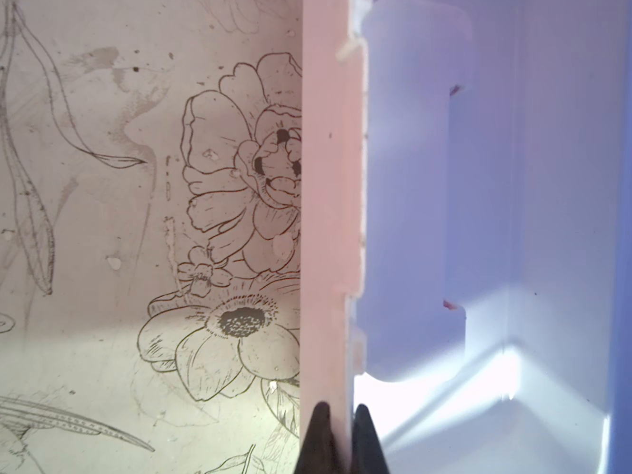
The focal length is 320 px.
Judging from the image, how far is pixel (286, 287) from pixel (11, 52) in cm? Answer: 15.9 cm
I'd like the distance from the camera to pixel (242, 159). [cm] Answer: 16.9 cm
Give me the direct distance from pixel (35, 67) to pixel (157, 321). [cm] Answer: 12.1 cm
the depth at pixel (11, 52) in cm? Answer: 15.6 cm
